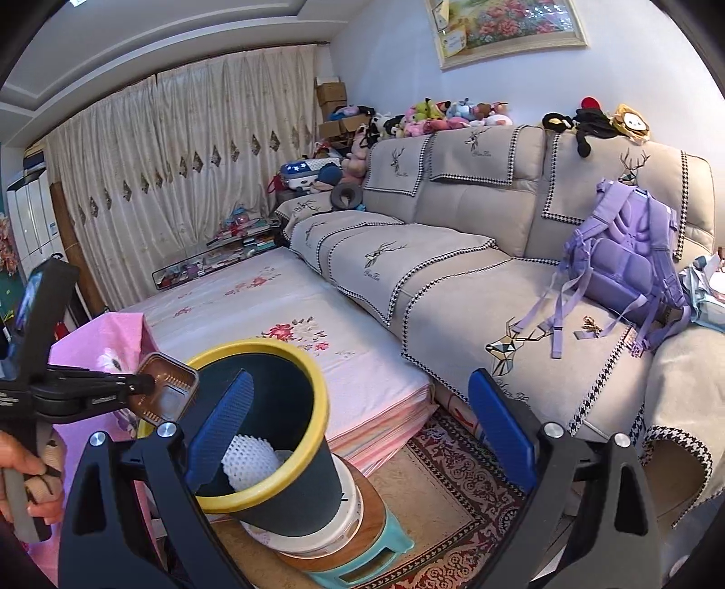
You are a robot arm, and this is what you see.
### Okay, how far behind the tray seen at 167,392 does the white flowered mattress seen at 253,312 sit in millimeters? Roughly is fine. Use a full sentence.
The front-to-back separation from the tray seen at 167,392 back to the white flowered mattress seen at 253,312 is 1241 mm.

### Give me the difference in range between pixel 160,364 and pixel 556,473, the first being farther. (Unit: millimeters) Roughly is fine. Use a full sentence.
Pixel 160,364 is more remote from the camera than pixel 556,473 by 161 mm.

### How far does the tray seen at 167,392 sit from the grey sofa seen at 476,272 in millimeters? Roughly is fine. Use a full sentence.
The tray seen at 167,392 lies at a distance from the grey sofa seen at 476,272 of about 903 mm.

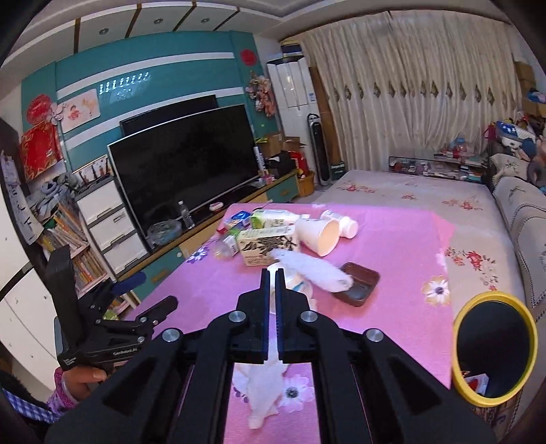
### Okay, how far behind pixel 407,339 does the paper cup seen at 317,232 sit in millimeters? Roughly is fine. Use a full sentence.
The front-to-back separation from pixel 407,339 back to the paper cup seen at 317,232 is 188 mm.

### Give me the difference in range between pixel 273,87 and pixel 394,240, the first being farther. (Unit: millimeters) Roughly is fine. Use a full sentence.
Pixel 273,87 is more remote from the camera than pixel 394,240 by 1894 mm.

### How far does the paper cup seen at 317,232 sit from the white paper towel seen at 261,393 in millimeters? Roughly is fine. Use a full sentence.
The paper cup seen at 317,232 lies at a distance from the white paper towel seen at 261,393 of about 296 mm.

